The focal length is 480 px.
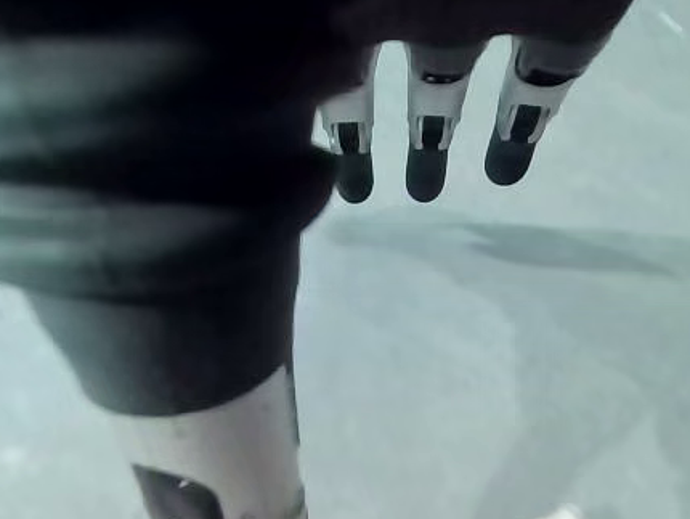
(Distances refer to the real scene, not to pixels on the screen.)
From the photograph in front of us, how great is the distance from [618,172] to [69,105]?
8.98 inches

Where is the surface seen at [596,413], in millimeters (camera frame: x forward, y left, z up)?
(181, -97, -60)

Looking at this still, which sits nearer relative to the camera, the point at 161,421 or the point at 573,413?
the point at 161,421

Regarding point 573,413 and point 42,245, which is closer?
point 42,245

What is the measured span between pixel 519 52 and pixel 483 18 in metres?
0.047

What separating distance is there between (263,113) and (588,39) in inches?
3.57

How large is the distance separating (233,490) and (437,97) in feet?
0.436

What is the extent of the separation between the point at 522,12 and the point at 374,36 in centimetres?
3.0

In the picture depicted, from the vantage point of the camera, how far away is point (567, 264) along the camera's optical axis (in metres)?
0.217

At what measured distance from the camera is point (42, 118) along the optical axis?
4.4 cm

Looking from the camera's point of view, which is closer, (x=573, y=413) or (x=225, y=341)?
(x=225, y=341)

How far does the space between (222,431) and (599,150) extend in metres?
0.225

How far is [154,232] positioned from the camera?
0.159 feet

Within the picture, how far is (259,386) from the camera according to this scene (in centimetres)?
6.6

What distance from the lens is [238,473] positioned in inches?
2.68

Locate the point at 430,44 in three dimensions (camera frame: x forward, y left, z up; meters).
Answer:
(0.095, -0.016, 0.040)

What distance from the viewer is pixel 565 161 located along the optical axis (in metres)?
0.240

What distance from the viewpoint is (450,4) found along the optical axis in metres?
0.078

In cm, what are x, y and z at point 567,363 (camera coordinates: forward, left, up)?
(19.7, -9.2, -4.3)

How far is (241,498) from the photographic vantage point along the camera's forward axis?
0.229 ft

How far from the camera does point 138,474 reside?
2.72 inches
